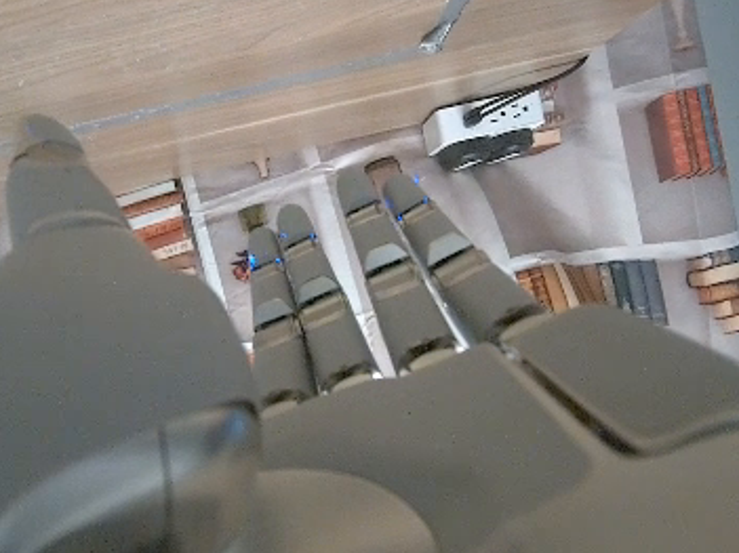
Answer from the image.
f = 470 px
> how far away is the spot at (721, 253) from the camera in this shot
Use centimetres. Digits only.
68.1
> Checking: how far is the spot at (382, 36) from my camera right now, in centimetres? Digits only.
37.8
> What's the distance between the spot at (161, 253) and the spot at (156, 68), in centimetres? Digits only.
37.3
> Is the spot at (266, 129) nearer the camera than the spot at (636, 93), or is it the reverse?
spot at (266, 129)
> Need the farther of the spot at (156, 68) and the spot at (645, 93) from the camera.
spot at (645, 93)
